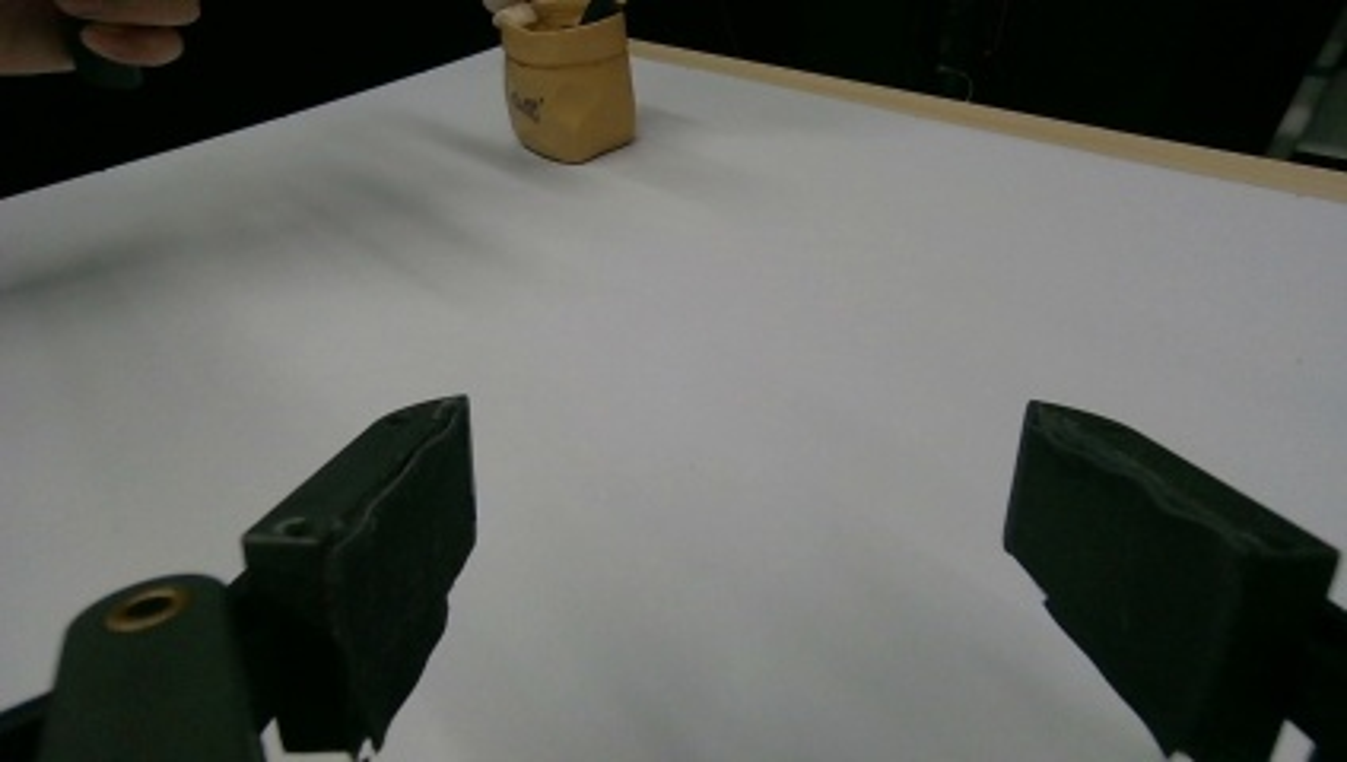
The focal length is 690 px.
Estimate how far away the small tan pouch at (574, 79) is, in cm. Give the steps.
Actual span ≈ 7.5 cm
Opposite edges: (505, 84), (629, 76)
Span in the image = √((629 - 505)² + (84 - 76)²) = 124 px
Depth = focal length × actual span / span in the image = 690 × 7.5 / 124 = 41.7 cm
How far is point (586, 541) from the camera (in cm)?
21.0
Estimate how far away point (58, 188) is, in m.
0.470
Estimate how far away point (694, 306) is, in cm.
29.8
